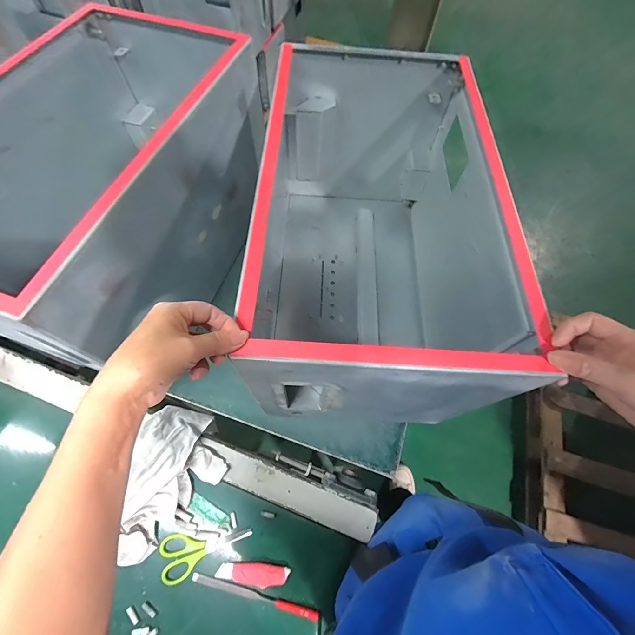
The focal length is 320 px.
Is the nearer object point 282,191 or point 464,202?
point 464,202

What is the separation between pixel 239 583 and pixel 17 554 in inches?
14.68

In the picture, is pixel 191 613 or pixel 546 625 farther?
pixel 191 613

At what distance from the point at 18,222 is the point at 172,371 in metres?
0.56

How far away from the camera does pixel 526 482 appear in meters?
1.19

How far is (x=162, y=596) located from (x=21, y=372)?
1.471 ft

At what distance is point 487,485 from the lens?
1212 mm

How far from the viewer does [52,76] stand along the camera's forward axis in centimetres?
51.7

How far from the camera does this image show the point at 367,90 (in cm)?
58.3

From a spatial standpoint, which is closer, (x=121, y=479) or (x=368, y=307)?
(x=121, y=479)

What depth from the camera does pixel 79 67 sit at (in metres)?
0.56

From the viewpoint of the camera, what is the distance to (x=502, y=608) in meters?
0.20

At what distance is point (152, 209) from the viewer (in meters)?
0.42

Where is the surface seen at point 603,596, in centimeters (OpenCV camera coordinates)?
(18.4, 17.9, 20.3)

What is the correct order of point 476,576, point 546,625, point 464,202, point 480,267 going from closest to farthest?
point 546,625 < point 476,576 < point 480,267 < point 464,202

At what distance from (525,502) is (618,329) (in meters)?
1.26

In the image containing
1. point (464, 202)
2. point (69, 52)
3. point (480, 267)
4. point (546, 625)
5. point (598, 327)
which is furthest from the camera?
point (69, 52)

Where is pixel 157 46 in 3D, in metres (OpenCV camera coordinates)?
(-0.303, -0.513, 0.599)

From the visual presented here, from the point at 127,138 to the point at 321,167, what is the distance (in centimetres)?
42.6

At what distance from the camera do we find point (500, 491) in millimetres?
1198

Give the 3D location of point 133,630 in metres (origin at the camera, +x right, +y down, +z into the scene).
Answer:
(-0.247, 0.419, 0.424)

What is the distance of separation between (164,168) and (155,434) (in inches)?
15.05

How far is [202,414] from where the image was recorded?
553 mm
